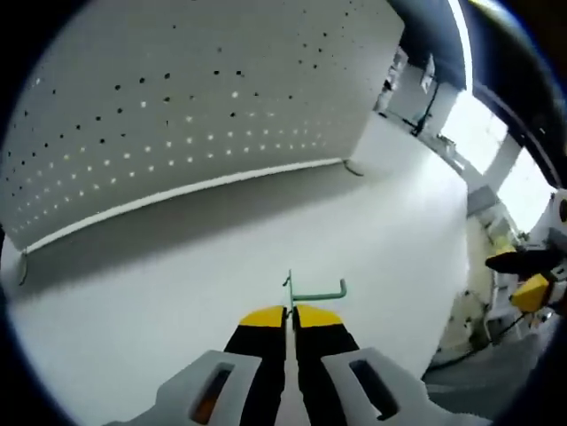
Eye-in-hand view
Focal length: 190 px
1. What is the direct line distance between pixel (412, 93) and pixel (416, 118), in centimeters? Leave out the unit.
320.3
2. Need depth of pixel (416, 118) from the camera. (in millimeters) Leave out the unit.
1496
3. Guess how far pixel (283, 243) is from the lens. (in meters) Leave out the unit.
0.216
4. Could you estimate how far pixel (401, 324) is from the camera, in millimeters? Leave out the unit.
173
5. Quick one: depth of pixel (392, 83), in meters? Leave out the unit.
3.083
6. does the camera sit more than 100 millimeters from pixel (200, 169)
yep
